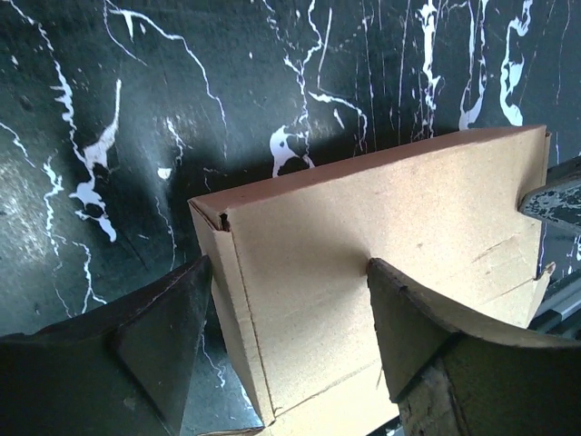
Prompt: In terms of distance to the camera, which is greater: pixel (236, 391) or pixel (265, 234)?
Response: Pixel (236, 391).

Prompt: From where the camera stands, is pixel (535, 262) or pixel (258, 276) closer?
Response: Pixel (258, 276).

Prompt: Depth estimate for pixel (487, 101), please. (Unit: inches)
Response: ~9.0 inches.

Prompt: Quick one: depth of pixel (432, 343)? (Unit: inches)
Response: ~3.2 inches.

Prompt: Work out how far pixel (2, 117) is from the camera's viewpoint. (Unit: inches)
Response: ~4.8 inches.

